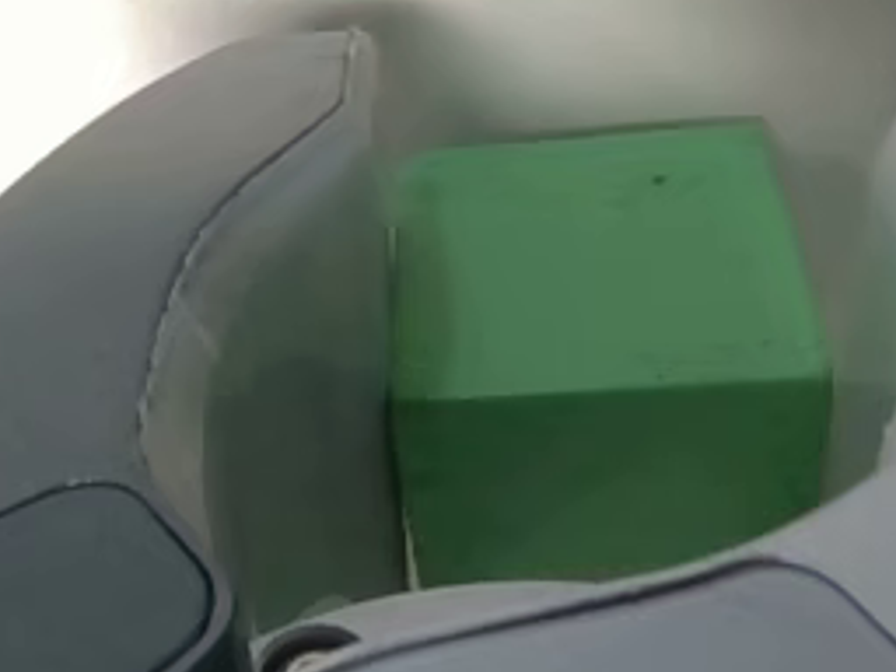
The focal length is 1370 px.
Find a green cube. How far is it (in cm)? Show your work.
Position in the image: (600, 348)
Edges: (395, 371), (820, 335)
Apparent size = √((820 − 395)² + (371 − 335)²) = 427 px
Actual size ≈ 3.8 cm
Depth = focal length × actual size ÷ apparent size = 1370 × 3.8 ÷ 427 = 12.2 cm
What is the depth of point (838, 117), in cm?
15.3
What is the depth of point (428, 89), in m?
0.156
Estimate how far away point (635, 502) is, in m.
0.126
